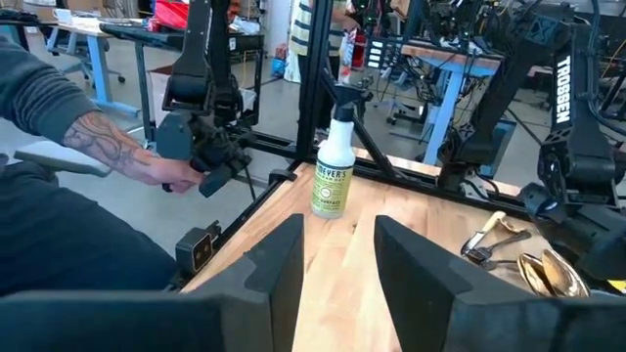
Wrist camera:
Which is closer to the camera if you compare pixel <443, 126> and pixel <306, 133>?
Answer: Pixel <306, 133>
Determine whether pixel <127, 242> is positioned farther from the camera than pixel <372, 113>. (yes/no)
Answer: No
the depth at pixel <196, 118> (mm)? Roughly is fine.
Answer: 453 mm
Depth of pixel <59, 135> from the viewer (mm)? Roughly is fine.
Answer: 480 mm
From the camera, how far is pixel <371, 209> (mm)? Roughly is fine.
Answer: 652 mm
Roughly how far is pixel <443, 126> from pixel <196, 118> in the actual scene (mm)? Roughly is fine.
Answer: 2065 mm
